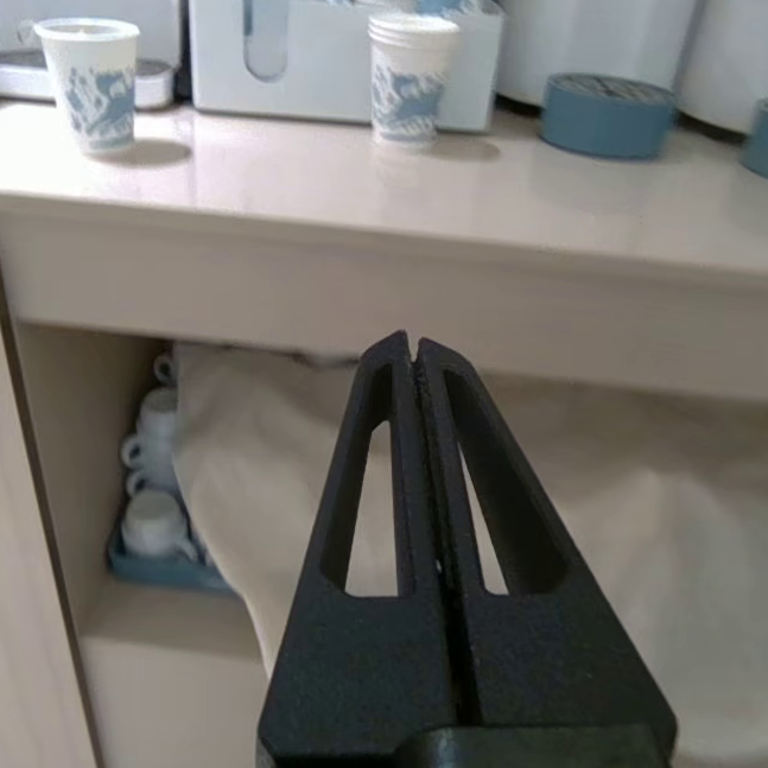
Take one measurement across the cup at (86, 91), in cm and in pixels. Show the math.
Physical span ≈ 10.9 cm
Endpoints: (86, 18), (86, 154)
Span in the image = 154 - 18 = 136 px
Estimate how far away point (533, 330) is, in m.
0.551
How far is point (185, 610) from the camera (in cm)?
85.5
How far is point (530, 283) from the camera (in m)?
0.531
